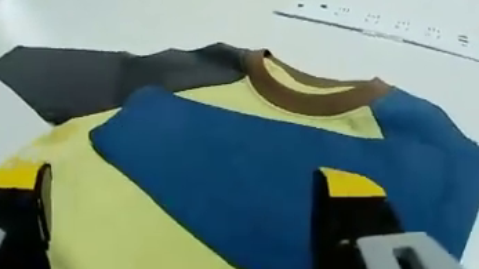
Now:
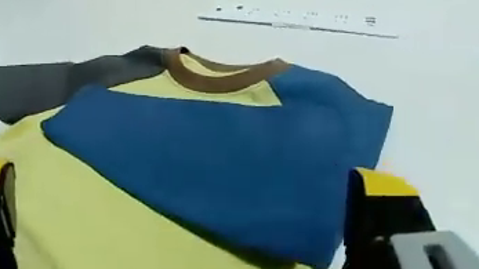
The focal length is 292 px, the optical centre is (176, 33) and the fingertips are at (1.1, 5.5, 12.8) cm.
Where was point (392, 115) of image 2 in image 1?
out of view
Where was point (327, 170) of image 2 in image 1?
[430, 224]
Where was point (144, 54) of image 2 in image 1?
[218, 53]
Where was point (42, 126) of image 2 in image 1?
[90, 135]
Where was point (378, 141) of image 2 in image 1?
[478, 192]
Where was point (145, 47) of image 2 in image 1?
[220, 44]
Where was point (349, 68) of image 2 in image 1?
[447, 95]
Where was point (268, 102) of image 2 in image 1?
[368, 134]
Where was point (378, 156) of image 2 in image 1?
[477, 211]
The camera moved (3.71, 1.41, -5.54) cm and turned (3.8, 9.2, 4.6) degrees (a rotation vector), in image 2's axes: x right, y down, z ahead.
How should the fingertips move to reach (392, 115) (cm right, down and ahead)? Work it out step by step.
Match in image 1: out of view, so can't triangulate
Depth ≈ 18.4 cm
Right of the camera ≈ 17.7 cm
Down from the camera ≈ 6.7 cm
From the fingertips = (right, down, depth) − fingertips = (17.7, 6.7, 18.4) − (1.1, 5.5, 12.8) = (16.6, 1.2, 5.6) cm
Would the fingertips close on that exact spot? no
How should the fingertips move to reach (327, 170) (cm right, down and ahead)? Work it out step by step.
Match in image 1: (430, 224)
Lens distortion: too large to triangulate
Depth ≈ 15.8 cm
Right of the camera ≈ 9.9 cm
Down from the camera ≈ 9.0 cm
From the fingertips = (right, down, depth) − fingertips = (9.9, 9.0, 15.8) − (1.1, 5.5, 12.8) = (8.8, 3.5, 3.0) cm
Would the fingertips close on that exact spot? no
